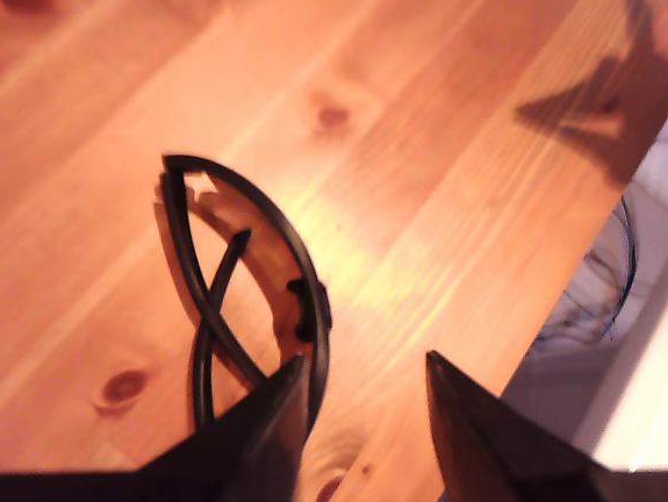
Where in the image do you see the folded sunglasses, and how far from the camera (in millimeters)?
(242,296), 243 millimeters

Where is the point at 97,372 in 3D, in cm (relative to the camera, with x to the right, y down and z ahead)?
(-9.9, 5.1, 22.4)

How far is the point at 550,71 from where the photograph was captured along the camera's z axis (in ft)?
1.012

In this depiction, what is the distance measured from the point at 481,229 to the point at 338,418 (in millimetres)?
121

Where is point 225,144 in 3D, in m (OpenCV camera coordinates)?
(-0.053, -0.052, 0.258)

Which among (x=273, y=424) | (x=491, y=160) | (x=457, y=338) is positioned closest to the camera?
(x=273, y=424)

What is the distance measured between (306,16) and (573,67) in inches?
6.34

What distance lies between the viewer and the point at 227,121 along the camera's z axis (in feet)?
0.856

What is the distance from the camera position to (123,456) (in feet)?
0.718

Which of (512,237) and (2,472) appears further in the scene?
(512,237)

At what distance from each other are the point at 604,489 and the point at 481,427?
0.038 meters

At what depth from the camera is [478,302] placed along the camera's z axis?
0.868 ft

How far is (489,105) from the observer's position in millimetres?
294

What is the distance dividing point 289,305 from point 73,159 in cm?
11.7

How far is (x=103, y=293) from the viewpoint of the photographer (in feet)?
0.759

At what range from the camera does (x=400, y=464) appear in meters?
0.239

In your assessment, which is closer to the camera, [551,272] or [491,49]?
[551,272]

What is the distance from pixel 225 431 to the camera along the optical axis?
9.3 cm
